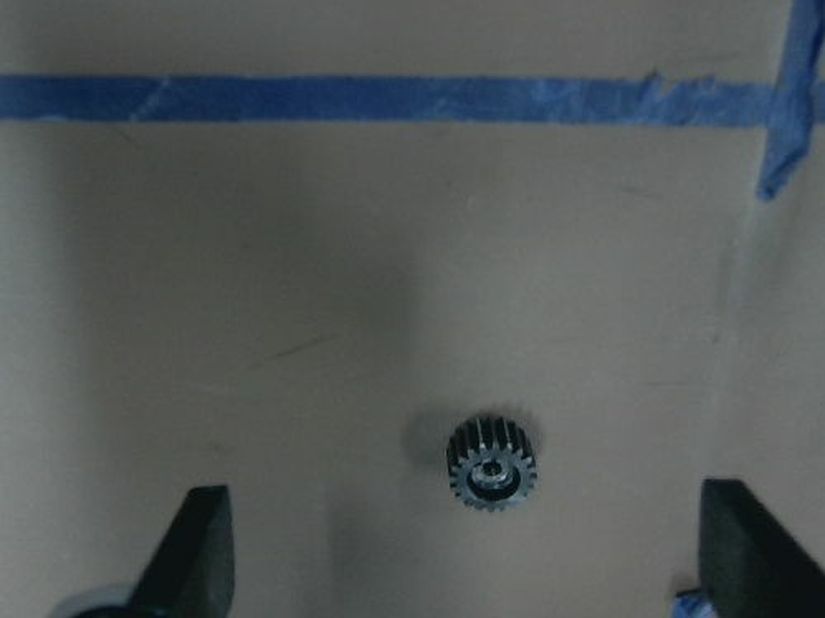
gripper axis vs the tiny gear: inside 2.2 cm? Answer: Yes
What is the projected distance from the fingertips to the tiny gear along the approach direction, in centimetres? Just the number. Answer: 2.7
